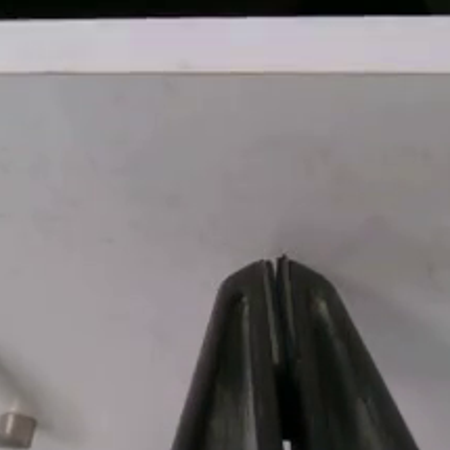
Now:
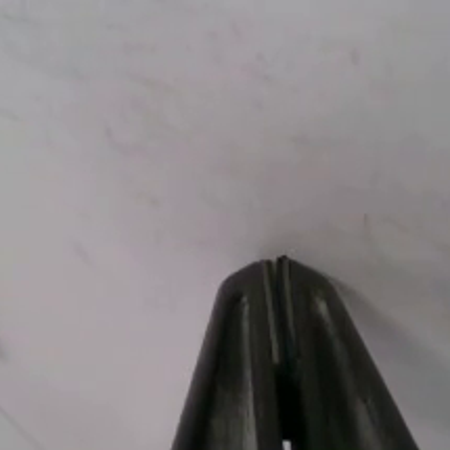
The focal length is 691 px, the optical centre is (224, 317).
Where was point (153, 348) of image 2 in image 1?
hidden
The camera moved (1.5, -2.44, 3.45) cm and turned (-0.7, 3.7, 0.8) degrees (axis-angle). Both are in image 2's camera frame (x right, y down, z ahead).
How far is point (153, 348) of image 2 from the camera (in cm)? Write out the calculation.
Match in image 1: hidden, so can't triangulate
Depth by eye ~ 19.3 cm
